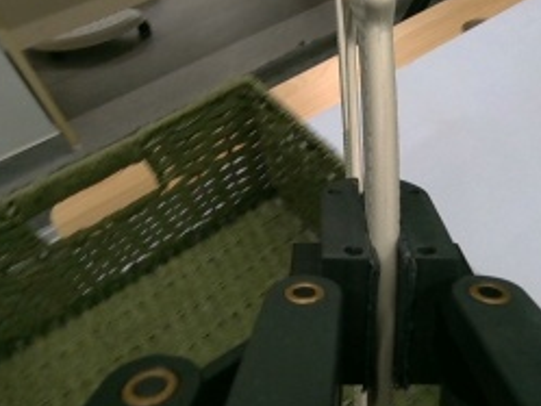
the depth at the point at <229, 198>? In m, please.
0.401 m
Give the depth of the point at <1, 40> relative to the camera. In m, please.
1.232 m
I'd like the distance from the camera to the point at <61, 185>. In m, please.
0.309 m
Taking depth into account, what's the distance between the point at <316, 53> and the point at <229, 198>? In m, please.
1.323 m
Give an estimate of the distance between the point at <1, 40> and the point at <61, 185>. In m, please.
1.137 m
